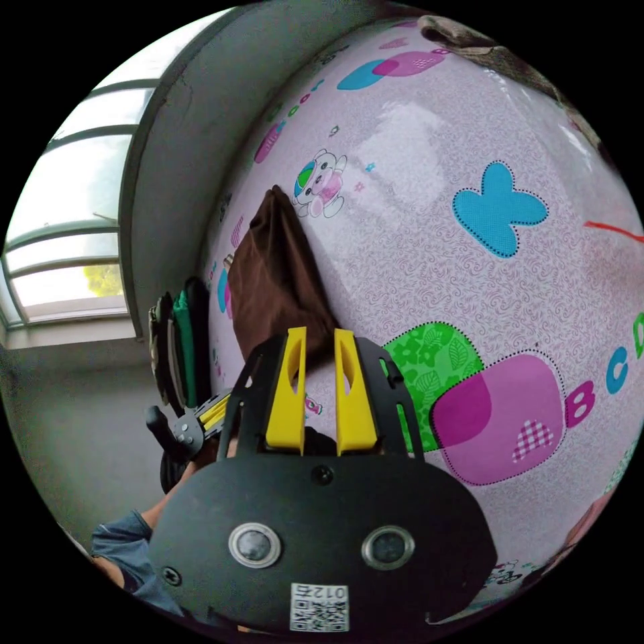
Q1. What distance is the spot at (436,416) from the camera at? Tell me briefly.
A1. 179 mm.

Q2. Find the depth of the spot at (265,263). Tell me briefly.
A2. About 327 mm from the camera.

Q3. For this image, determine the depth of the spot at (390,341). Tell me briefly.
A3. Approximately 220 mm.

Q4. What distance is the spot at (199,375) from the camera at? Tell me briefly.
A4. Maybe 834 mm.

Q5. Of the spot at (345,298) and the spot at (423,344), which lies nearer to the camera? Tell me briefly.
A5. The spot at (423,344), I think.

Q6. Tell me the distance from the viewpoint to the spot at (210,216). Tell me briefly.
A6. The camera is 848 mm from the spot at (210,216).

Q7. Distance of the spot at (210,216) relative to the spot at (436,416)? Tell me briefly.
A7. Close to 1251 mm.

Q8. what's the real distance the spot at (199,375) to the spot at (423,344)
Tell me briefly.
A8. Around 1015 mm, point to point.

